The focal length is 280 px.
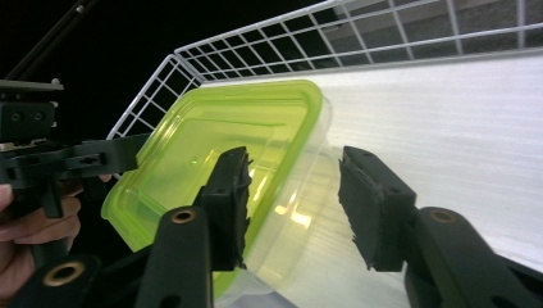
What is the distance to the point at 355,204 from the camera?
86mm

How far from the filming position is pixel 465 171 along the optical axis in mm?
123

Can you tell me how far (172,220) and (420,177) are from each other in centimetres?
11.5

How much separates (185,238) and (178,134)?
0.518ft

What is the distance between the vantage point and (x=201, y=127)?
19.5cm

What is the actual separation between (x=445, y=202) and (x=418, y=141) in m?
0.035

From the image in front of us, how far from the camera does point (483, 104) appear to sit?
0.437 ft

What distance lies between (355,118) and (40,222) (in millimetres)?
241

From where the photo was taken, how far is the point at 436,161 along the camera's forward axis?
13.3cm

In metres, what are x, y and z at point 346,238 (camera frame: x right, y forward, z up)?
(0.038, 0.139, -0.042)

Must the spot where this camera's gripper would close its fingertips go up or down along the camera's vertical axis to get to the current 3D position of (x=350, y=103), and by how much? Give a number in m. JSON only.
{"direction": "up", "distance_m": 0.040}

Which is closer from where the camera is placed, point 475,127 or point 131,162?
point 475,127

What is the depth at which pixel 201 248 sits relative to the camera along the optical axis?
0.061 metres

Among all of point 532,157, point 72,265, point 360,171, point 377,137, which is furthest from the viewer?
point 377,137

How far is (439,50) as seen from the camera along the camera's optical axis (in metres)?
0.162

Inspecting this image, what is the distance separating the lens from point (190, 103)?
21.8 centimetres

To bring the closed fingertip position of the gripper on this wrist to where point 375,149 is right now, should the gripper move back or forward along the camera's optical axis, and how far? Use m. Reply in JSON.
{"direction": "forward", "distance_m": 0.043}

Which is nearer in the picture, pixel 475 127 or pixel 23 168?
pixel 475 127

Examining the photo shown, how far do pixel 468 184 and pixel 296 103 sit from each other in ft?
0.283

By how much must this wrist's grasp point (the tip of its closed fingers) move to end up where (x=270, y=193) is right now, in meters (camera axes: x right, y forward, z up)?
(-0.009, -0.008, -0.008)

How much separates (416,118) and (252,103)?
0.093 meters

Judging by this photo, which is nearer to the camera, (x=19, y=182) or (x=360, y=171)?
(x=360, y=171)

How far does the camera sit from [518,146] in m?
0.116

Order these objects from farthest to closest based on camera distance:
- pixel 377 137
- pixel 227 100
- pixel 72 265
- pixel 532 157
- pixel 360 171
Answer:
pixel 227 100, pixel 377 137, pixel 532 157, pixel 360 171, pixel 72 265

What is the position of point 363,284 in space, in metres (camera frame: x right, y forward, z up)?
(0.041, 0.123, -0.058)

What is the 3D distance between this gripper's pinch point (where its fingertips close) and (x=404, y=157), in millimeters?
68

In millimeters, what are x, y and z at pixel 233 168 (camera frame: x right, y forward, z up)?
(-12, 89, -5)
